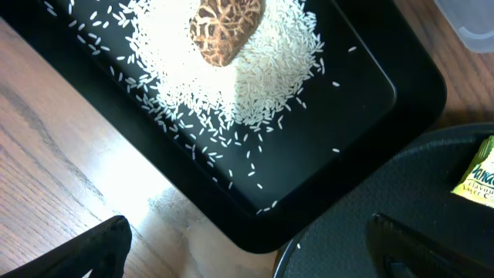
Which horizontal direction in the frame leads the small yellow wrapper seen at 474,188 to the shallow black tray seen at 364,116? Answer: left
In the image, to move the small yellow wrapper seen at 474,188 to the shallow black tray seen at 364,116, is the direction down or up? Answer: up
